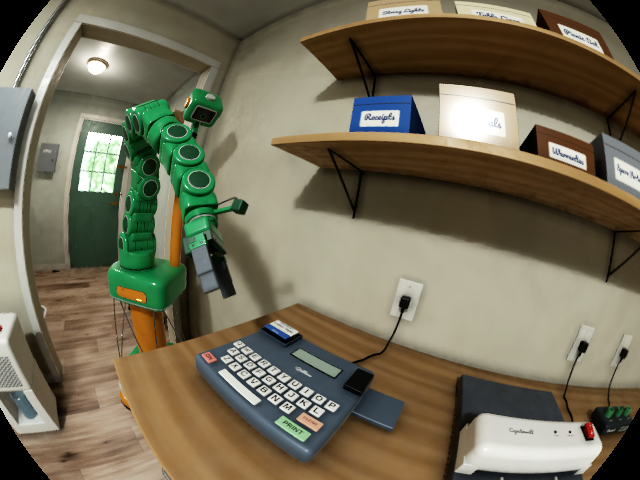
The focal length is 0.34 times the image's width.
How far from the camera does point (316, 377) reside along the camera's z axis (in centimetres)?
33.4

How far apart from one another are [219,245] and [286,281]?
1.465 feet

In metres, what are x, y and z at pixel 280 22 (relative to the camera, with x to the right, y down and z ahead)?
(-0.244, -1.344, 0.847)

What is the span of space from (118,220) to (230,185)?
272.9cm

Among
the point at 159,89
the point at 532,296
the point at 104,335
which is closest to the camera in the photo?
the point at 532,296

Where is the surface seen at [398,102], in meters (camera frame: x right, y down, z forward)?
(0.156, -0.273, 0.353)

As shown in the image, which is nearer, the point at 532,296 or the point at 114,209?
the point at 532,296

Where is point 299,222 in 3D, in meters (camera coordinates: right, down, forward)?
(-0.072, -0.061, 0.756)

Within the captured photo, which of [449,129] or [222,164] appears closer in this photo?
[449,129]

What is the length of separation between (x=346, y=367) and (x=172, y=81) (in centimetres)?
281.8

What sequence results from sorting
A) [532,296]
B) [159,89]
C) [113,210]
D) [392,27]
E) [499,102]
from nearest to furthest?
1. [499,102]
2. [392,27]
3. [532,296]
4. [159,89]
5. [113,210]

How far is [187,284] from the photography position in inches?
50.58

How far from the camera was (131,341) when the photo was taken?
1131 mm

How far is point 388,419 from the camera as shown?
0.270 m

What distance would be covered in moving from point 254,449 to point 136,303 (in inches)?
28.99

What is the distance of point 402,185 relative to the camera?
22.18 inches

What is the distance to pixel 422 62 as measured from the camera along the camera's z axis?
43.9 centimetres

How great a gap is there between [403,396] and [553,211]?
23.19 inches

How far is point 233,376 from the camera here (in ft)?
0.938

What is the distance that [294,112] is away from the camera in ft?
2.523

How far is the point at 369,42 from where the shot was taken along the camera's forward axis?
41.8 centimetres

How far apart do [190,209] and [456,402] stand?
2.236ft

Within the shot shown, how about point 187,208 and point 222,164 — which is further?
point 222,164
